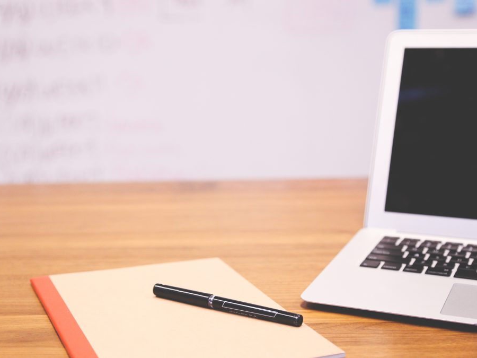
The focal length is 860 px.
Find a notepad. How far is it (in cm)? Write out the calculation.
Pixel: (161, 320)
Edges: (40, 299), (342, 352)
Span in pixels = sqrt((342 - 40)^2 + (352 - 299)^2) = 307 px
Physical span ≈ 24.7 cm
Depth = focal length * physical span / span in pixels = 860 * 24.7 / 307 = 69.2 cm
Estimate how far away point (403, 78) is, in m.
0.880
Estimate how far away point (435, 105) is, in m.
0.865
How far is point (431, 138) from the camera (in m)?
0.870
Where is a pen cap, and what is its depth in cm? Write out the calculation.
Pixel: (182, 295)
Edges: (153, 288), (208, 300)
Span in pixels = sqrt((208 - 153)^2 + (300 - 288)^2) = 56 px
Physical span ≈ 4.7 cm
Depth = focal length * physical span / span in pixels = 860 * 4.7 / 56 = 72.2 cm
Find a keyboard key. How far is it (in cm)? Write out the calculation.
Pixel: (388, 258)
Edges: (367, 256), (409, 260)
Span in pixels = sqrt((409 - 367)^2 + (260 - 256)^2) = 42 px
Physical span ≈ 4.0 cm
Depth = focal length * physical span / span in pixels = 860 * 4.0 / 42 = 81.9 cm
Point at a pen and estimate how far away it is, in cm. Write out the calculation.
Pixel: (227, 305)
Edges: (152, 289), (302, 321)
Span in pixels = sqrt((302 - 152)^2 + (321 - 289)^2) = 153 px
Physical span ≈ 12.5 cm
Depth = focal length * physical span / span in pixels = 860 * 12.5 / 153 = 70.3 cm
